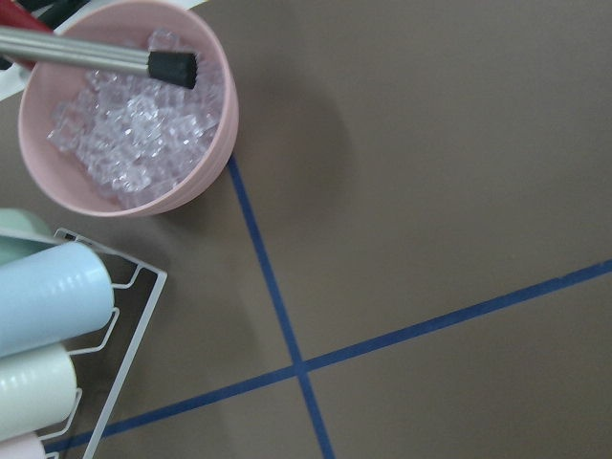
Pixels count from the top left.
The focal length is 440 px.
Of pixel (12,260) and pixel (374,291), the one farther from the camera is pixel (374,291).
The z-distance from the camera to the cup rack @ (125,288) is 44.4 centimeters.
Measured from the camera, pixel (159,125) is 39.7 centimeters away.
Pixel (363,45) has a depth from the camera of 43.5 centimeters.
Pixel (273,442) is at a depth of 39.2 centimeters.
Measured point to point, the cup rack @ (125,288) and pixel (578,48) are 47.8 centimeters apart.
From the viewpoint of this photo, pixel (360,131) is 42.1 centimeters away.
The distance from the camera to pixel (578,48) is 39.3 centimeters.
